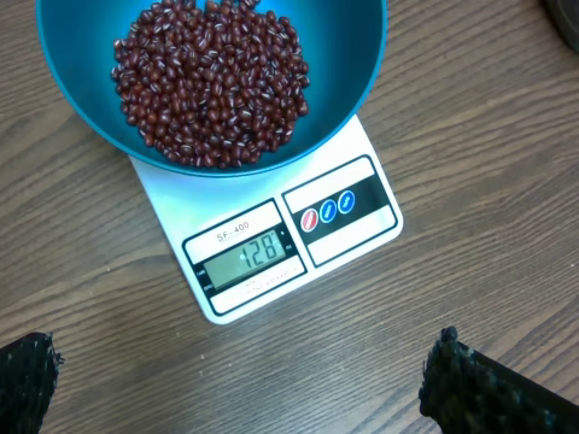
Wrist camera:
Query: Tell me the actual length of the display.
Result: Roughly 5.2 cm.
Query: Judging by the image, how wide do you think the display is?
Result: That'd be about 1.9 cm.
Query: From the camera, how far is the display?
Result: Estimated at 25.9 cm.
